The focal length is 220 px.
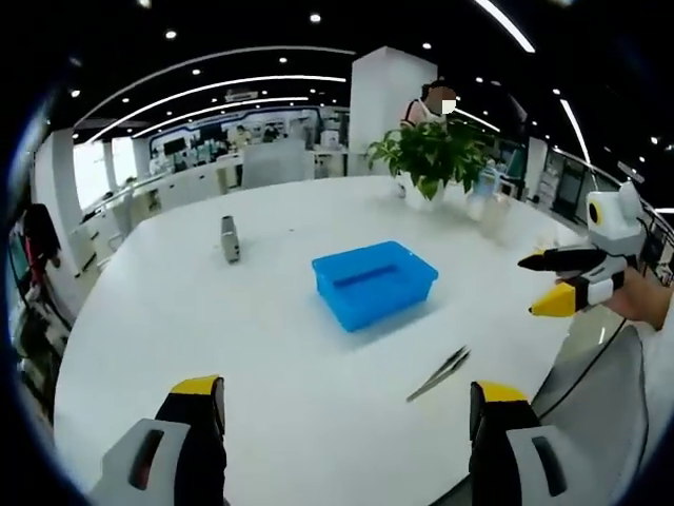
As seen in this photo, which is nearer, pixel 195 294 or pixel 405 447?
pixel 405 447

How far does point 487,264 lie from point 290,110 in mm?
5517

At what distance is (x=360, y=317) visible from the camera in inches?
11.53

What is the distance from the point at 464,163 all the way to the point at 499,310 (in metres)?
0.442

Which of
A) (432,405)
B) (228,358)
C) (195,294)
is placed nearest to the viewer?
(432,405)

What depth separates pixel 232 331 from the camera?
290mm

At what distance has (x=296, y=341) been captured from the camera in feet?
0.940

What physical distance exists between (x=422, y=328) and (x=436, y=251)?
0.249 m

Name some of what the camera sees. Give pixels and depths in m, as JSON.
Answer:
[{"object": "container", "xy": [374, 283], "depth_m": 0.390}]

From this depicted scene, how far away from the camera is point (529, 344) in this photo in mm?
267

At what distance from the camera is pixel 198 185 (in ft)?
6.332

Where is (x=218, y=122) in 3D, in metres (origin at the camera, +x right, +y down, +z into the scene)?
(-2.886, -3.312, 3.449)

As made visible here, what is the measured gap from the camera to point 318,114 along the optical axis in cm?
432.0

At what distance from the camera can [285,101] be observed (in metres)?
3.906

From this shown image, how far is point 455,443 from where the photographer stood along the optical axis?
0.168 m

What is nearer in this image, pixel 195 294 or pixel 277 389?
pixel 277 389

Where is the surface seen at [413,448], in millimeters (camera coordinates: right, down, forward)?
(67, 182, 170)

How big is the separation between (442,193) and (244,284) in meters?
0.688
